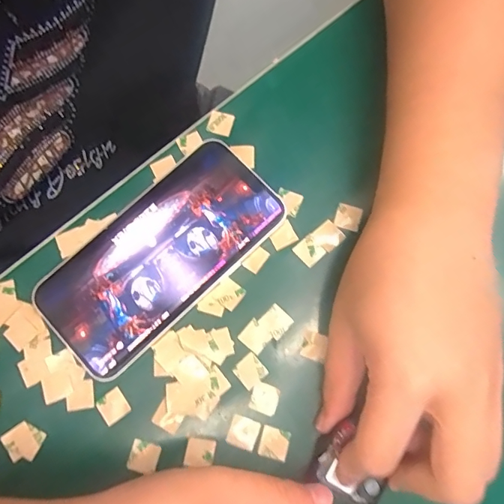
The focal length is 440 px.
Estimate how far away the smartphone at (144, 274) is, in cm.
26.0
